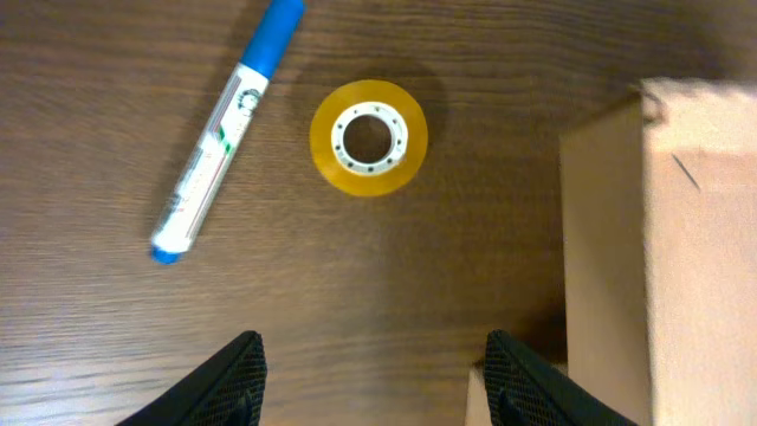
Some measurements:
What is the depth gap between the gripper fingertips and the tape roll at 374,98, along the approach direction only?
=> 0.116 metres.
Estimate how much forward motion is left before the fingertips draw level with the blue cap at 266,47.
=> 0.121 metres.
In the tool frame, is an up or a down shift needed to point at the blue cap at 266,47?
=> Up.
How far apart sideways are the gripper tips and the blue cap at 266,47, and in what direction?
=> Left: 0.051 metres.
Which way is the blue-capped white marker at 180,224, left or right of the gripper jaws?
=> Left.
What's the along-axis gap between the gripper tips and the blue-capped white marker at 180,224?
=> 0.089 metres.
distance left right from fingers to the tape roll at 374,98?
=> Left: 0.002 metres.
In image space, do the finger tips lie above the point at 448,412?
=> Yes.
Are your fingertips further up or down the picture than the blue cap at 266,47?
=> Down.
